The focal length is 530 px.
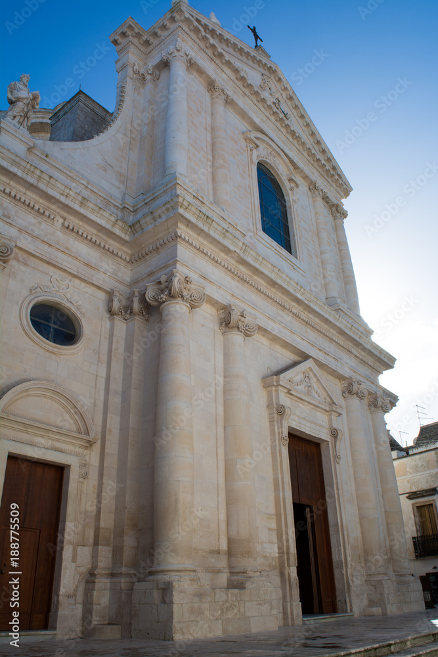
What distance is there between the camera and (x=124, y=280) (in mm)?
11570

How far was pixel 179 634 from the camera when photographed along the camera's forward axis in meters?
7.59

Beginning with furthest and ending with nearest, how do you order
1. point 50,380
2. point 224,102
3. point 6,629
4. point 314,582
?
point 224,102, point 314,582, point 50,380, point 6,629

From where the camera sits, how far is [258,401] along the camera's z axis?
12.4m

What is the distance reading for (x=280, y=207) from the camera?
701 inches

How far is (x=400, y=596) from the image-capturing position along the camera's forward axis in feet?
49.1

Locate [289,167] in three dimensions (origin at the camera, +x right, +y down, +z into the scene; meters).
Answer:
(2.47, -5.67, 18.78)

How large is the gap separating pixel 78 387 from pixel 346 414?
9343 mm

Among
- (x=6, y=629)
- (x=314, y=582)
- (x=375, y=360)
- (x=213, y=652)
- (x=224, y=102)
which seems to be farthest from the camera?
(x=375, y=360)

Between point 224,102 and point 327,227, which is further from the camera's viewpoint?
point 327,227

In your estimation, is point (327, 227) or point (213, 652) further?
point (327, 227)

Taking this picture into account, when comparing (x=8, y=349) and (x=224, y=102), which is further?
(x=224, y=102)

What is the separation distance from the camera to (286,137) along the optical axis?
62.8 ft

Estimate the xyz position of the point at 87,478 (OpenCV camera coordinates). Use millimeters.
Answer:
(-2338, 2672, 9500)

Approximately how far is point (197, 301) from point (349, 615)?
8.56m

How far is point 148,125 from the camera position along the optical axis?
13992 millimetres

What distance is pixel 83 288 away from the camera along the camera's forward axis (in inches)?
424

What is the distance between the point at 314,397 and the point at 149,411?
5.69 meters

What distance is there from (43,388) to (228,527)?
4284 millimetres

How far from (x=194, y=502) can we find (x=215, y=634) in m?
2.15

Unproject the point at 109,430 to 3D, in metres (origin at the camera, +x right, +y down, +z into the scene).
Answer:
(-2.06, 1.92, 10.02)

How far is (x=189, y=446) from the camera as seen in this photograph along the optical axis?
937 cm

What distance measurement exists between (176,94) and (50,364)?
7.82 m
